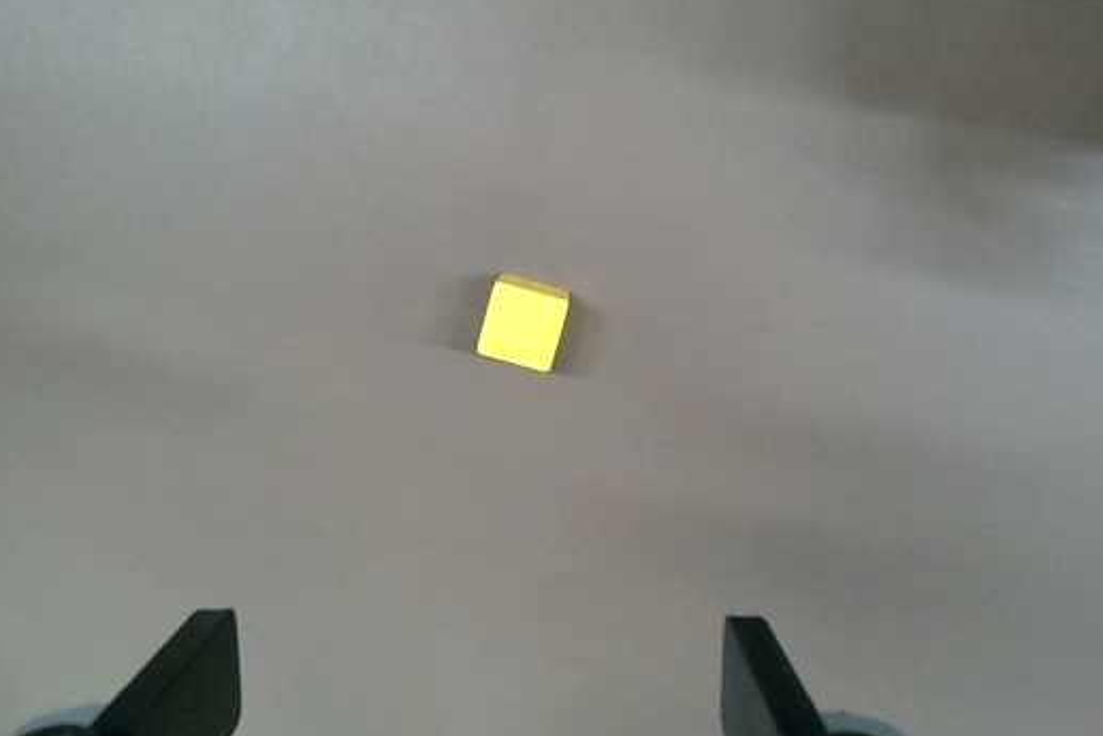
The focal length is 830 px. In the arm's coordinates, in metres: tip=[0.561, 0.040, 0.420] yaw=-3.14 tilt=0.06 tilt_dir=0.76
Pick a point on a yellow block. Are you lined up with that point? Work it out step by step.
Yellow block: at (525, 312)
Spot straight below the gripper: (547, 335)
Offset right in the picture ~ -0.014 m
Offset up in the picture ~ 0.016 m
Picture right, in the arm's axes = (cos(yaw), sin(yaw)) = (cos(-3.14), sin(-3.14)) = (-1.000, -0.002)
Picture up, in the arm's axes = (-sin(yaw), cos(yaw)) = (0.002, -1.000)
Move = offset right * picture right + offset up * picture up = -0.014 * (-1.000, -0.002) + 0.016 * (0.002, -1.000) = (0.014, -0.016) m
Target = tip + move = (0.561, 0.040) + (0.014, -0.016) = (0.575, 0.024) m
Length of the move = sqrt(0.014**2 + (-0.016)**2) = 0.021 m
Lined up (within 0.02 m)? 0.021 >= 0.02, so no
